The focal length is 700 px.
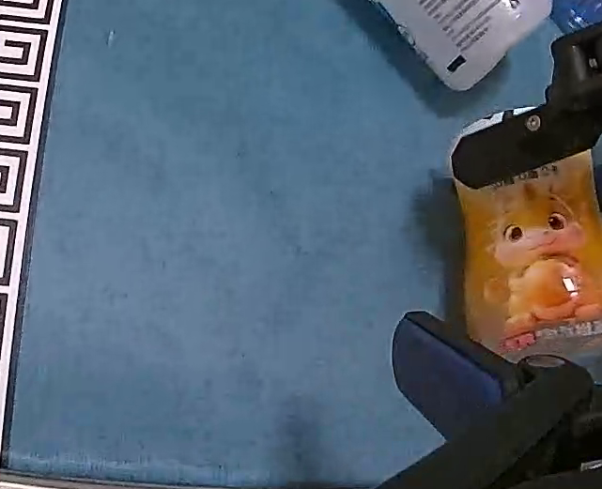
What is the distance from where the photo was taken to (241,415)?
0.738 ft

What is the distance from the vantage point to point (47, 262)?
0.215 metres

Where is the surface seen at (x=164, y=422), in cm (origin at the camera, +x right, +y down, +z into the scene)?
(-4.1, 5.7, 21.5)

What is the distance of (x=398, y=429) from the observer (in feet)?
0.799

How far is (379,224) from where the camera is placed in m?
0.265

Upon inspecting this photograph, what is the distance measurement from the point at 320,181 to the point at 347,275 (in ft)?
0.120

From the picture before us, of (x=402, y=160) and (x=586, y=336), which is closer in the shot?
(x=586, y=336)

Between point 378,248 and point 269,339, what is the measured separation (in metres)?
0.056

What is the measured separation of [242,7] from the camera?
0.894 ft

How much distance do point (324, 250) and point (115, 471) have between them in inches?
4.18

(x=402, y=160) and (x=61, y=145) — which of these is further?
(x=402, y=160)

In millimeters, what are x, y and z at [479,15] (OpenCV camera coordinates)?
(70, -84, 249)

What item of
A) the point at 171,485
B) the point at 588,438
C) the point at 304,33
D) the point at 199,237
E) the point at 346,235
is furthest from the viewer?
the point at 304,33

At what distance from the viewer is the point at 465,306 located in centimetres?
25.0

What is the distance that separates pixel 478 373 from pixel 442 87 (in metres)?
0.205

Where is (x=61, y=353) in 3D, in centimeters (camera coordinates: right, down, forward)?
(-7.4, 3.5, 20.9)

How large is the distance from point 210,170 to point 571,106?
4.97 inches

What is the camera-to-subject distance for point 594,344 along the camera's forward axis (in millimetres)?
228

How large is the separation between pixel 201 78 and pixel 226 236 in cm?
6.2

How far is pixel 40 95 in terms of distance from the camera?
230 millimetres

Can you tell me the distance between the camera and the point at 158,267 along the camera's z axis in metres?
0.229

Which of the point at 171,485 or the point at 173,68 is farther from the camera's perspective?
the point at 173,68

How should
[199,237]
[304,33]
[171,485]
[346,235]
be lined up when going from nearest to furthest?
[171,485] < [199,237] < [346,235] < [304,33]
